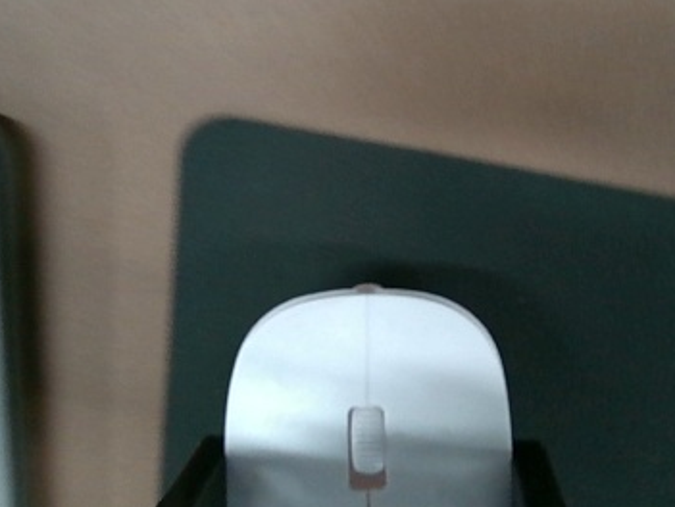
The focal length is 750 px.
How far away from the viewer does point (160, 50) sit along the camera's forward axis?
0.559 feet

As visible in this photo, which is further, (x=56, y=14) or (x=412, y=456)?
(x=56, y=14)

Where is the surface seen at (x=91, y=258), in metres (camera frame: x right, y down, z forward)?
(-0.060, 0.001, 0.191)

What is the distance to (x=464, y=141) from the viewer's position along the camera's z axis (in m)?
0.165

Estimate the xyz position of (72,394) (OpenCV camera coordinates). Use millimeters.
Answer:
(-69, 37, 206)

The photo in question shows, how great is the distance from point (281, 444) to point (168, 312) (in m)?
0.060

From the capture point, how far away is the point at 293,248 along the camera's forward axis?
0.181 metres

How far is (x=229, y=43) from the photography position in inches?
6.57

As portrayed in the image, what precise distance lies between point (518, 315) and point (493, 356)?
36mm

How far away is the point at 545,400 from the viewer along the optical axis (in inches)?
7.20

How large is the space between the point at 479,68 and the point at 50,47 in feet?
0.320

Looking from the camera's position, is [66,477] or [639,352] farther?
[66,477]

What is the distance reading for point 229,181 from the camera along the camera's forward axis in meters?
0.178

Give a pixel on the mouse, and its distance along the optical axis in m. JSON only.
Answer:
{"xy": [370, 490], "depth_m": 0.146}

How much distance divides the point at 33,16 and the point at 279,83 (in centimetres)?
5.8

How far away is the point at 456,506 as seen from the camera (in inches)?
5.68

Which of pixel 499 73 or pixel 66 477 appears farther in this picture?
pixel 66 477

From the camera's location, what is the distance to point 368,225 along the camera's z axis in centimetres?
17.6
